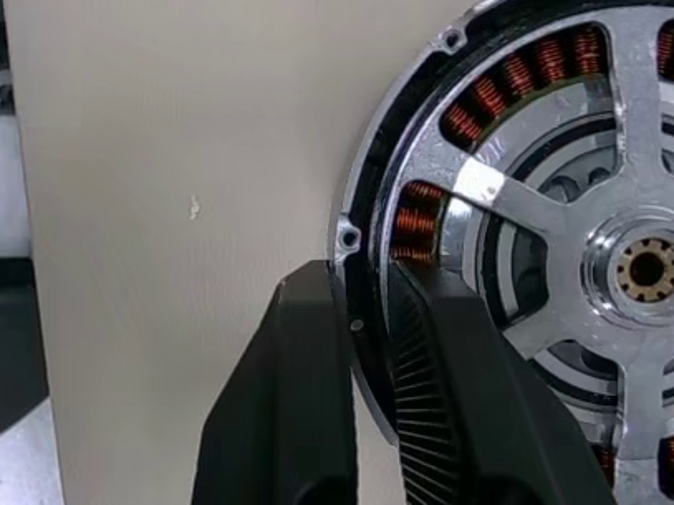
(1) Pixel 434,166 — depth? Report lengths in millimetres. Leave out the unit.
Solution: 104
(2) Report the depth value at pixel 288,163. Report lengths in millimetres. Leave out the unit.
Solution: 122
(3) In this picture, how far from the camera is pixel 317,404? Report lengths in millimetres. Leave out the unit.
Solution: 66
(4) Is pixel 270,81 or is pixel 288,288 the farther one from the camera?
Solution: pixel 270,81
(5) I want to know how far pixel 434,166 is from pixel 389,265. Report lengths in millimetres. Leave out the unit.
Solution: 17
(6) Need depth of pixel 396,221 from the camera. Report lengths in millimetres. Leave out the unit.
Solution: 105
